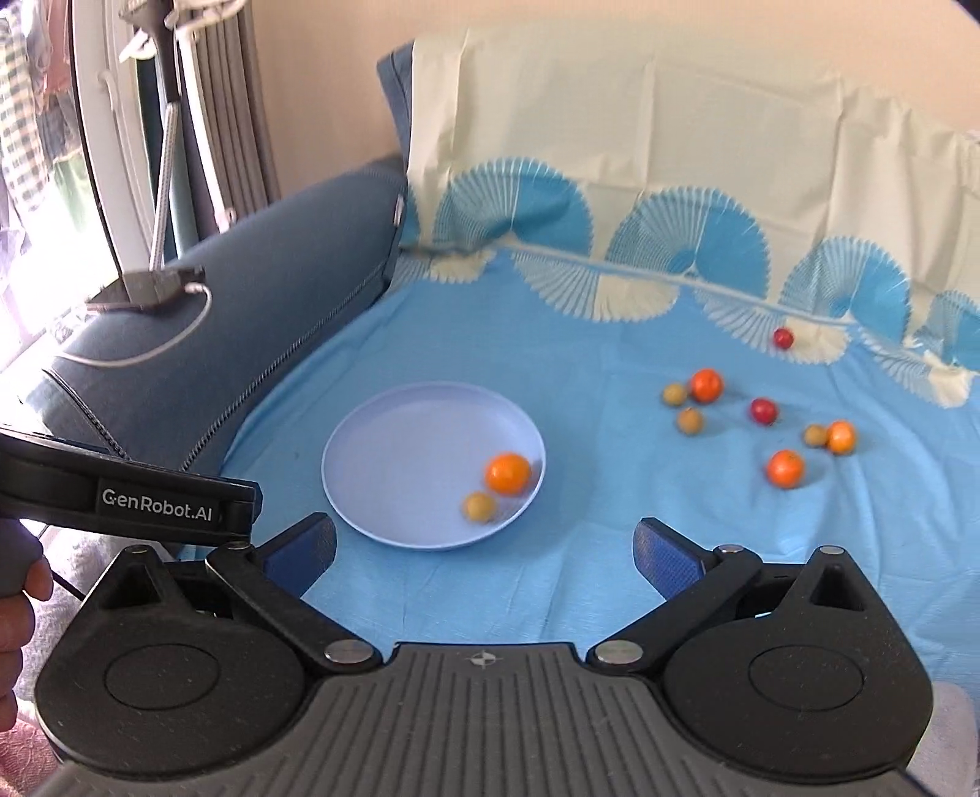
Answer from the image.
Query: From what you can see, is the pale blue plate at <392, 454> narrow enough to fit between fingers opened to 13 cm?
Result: Nope
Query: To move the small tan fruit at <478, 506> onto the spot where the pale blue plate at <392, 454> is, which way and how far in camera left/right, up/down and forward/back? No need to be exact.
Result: Left 8 cm / up 4 cm / forward 6 cm
